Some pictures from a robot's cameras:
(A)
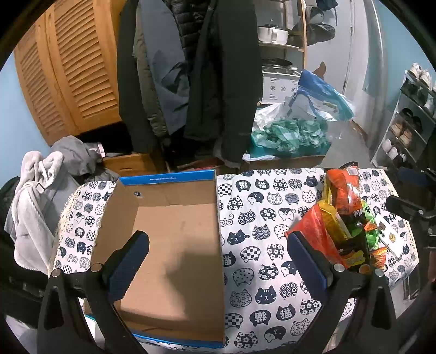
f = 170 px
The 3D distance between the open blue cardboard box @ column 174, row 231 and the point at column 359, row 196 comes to 43.5 cm.
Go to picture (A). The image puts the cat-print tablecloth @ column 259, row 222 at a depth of 35.0 cm.
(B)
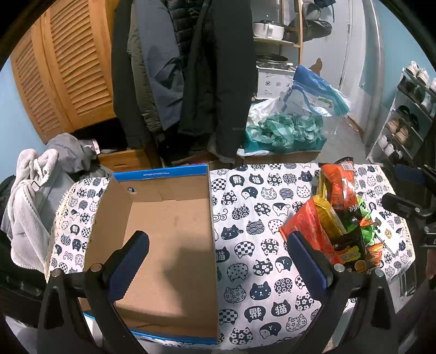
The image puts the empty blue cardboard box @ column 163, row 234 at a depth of 35.4 cm.
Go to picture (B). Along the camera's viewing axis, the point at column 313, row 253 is 7.4 cm out.
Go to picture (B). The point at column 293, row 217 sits 31.0 cm from the camera.
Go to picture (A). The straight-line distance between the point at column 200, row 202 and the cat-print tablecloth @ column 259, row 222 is 14.9 cm.
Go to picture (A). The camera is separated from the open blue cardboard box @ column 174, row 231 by 36.6 cm.
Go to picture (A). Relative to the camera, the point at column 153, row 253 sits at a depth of 33.3 cm.
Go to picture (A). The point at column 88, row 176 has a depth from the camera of 67.9 cm.
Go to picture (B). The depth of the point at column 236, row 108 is 46.6 cm.
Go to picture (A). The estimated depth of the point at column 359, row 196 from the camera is 27.2 cm.
